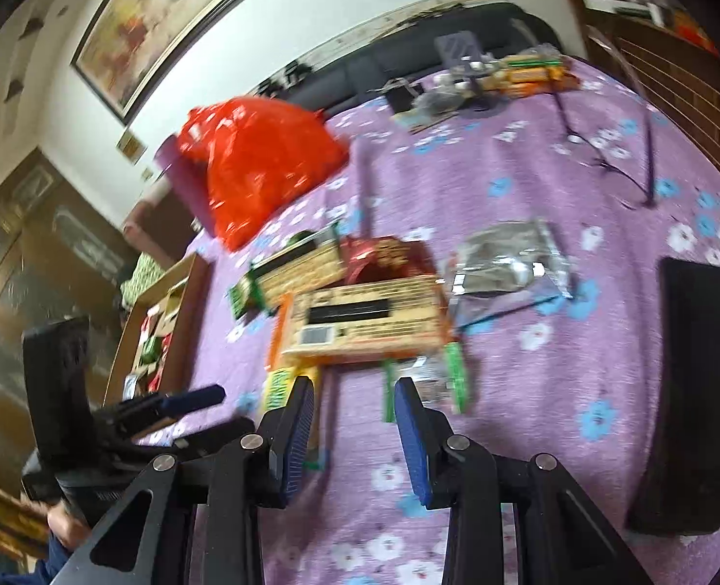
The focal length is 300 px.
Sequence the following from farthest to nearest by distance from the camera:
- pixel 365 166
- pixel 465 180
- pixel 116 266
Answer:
pixel 116 266 → pixel 365 166 → pixel 465 180

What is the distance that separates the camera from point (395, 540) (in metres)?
0.120

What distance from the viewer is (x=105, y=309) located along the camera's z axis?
2330 mm

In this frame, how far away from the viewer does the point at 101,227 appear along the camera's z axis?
2.345m

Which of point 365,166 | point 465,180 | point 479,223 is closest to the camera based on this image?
point 479,223

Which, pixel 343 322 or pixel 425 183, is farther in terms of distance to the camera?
pixel 425 183

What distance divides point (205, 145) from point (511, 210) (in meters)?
0.451

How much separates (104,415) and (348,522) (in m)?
0.192

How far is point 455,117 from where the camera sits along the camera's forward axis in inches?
14.35

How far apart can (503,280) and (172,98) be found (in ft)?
7.717

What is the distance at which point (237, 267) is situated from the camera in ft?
1.336

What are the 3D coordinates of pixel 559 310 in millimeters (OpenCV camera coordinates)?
(122, 9, 154)

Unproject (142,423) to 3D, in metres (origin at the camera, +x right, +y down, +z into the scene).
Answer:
(-0.164, 0.097, 0.165)

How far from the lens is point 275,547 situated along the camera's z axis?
0.140 metres

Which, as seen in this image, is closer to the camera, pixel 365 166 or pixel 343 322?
pixel 343 322

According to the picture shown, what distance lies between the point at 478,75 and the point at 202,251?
1.878 ft

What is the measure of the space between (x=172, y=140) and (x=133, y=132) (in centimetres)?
222.0

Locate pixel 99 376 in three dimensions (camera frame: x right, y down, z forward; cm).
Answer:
(-266.1, 82.0, 210.0)

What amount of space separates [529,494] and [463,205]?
9.46 inches

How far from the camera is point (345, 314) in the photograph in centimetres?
19.9

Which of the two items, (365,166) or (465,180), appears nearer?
(465,180)

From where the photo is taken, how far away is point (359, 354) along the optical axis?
18.6 cm

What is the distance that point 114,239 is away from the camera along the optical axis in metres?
2.501
